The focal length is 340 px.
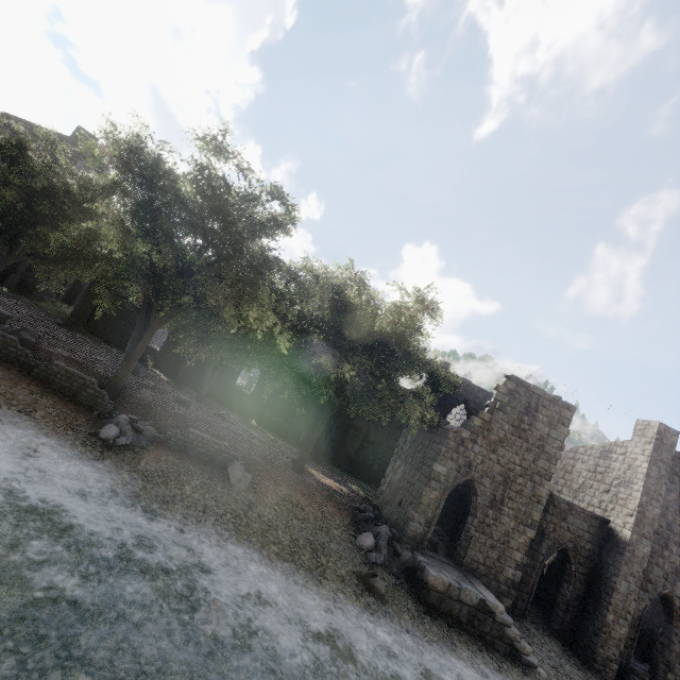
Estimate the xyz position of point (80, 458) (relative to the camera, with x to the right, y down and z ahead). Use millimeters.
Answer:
(-8142, 3713, 10656)

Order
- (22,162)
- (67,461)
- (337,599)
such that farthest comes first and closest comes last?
(22,162), (337,599), (67,461)

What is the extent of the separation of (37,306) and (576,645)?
129 feet

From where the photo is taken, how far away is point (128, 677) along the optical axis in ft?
20.4

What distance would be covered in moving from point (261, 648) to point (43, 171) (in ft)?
64.8

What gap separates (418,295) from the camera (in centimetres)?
1452

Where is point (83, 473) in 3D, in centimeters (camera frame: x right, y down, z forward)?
(-771, 400, 1021)

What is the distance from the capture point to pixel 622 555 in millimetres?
17234

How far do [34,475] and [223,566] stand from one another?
5.75 m

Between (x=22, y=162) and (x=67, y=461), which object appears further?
(x=22, y=162)

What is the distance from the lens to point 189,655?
7148 mm

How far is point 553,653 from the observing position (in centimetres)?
1563

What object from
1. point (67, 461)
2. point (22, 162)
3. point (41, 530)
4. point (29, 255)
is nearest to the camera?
point (41, 530)

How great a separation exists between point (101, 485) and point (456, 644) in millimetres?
13398

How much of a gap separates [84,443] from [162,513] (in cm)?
375

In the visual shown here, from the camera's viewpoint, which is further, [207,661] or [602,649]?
[602,649]

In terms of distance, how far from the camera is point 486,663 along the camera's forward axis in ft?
40.5

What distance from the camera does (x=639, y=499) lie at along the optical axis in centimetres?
1769

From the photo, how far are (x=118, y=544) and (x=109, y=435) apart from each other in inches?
180

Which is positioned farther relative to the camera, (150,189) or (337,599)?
(150,189)

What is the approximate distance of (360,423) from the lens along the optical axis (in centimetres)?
2991

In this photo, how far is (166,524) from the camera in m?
10.1

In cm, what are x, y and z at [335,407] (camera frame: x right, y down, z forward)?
(-26, 370, 1866)
